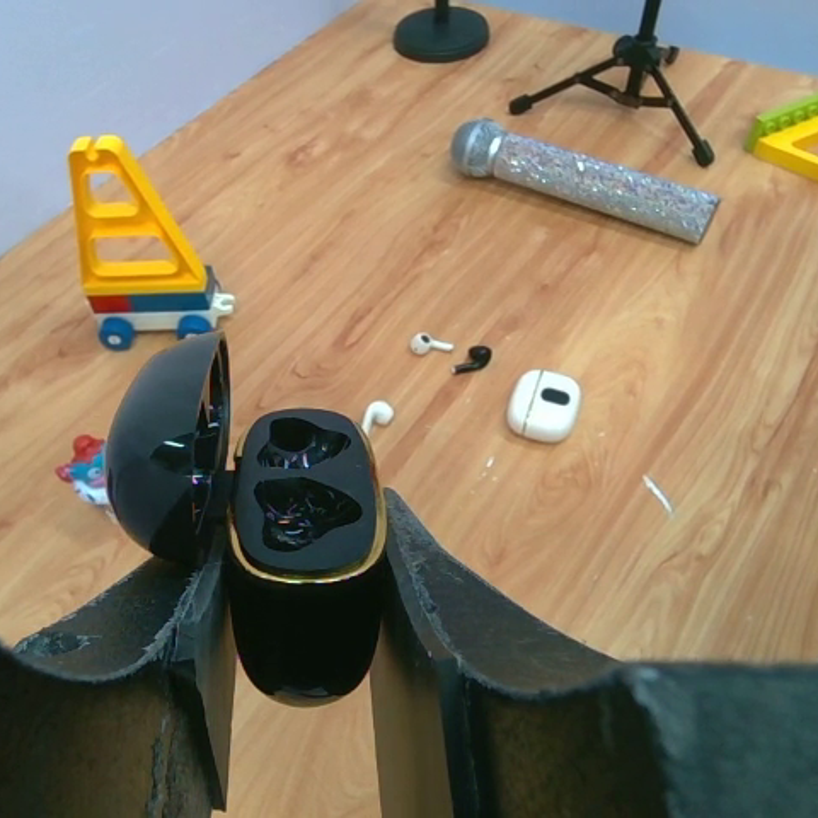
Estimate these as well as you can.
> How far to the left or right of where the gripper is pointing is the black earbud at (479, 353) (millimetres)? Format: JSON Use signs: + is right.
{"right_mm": 122}
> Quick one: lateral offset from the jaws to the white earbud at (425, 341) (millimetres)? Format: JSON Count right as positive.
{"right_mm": 83}
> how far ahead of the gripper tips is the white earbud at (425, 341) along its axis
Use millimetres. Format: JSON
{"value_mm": 310}
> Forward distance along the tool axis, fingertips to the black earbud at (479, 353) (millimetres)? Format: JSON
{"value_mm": 298}
